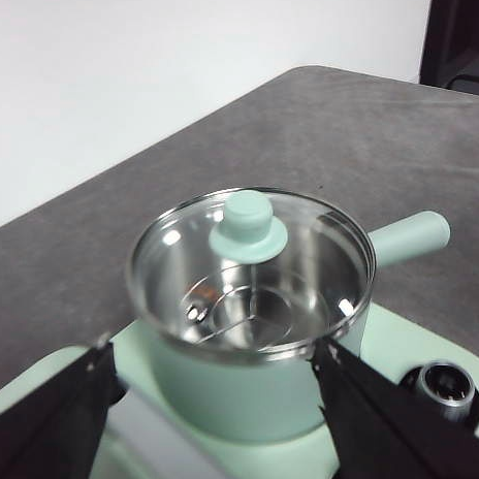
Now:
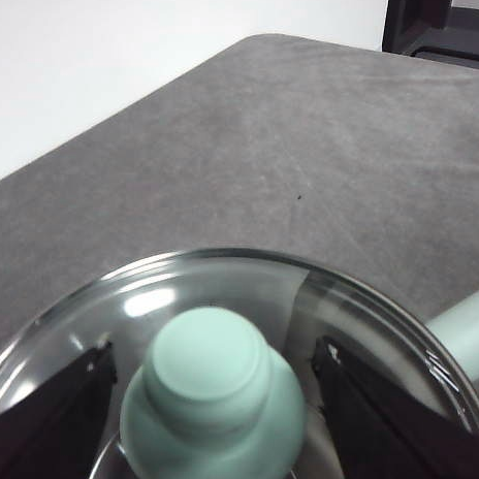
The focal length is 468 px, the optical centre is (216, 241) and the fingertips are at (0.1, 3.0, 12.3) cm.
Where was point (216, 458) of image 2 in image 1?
[249, 246]
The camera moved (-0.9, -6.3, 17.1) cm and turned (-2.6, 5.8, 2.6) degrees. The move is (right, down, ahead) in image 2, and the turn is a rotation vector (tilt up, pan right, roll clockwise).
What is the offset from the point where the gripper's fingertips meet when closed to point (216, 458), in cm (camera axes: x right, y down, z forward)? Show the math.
In image 1: (249, 246)
Lens distortion: small
Without the rotation = (249, 246) rotated by (2.6, -5.8, -2.6) degrees = (201, 224)
Disparity in y = 224 − 458 = -234 px
Pixels from centre = 224 − 241 = -17 px
Depth = (focal length × move down − pixels from centre × move ahead) ÷ disparity = (468 × (-6.3) − (-17) × 17.1) ÷ (-234) = (-2948.4 − (-290.7)) ÷ (-234) = -2657.7 ÷ (-234) = 11.4 cm
Right of the camera = (x − centre x) × depth ÷ focal length = (216 − 216) × 11.4 ÷ 468 = 0.0 cm
Down from the camera = (y − centre y) × depth ÷ focal length = (458 − 241) × 11.4 ÷ 468 = 5.3 cm
From the fingertips = (right, down, depth) − fingertips = (0.0, 5.3, 11.4) − (0.1, 3.0, 12.3) = (-0.1, 2.3, -0.9) cm
If I closed now, would that point be between the fingertips? no
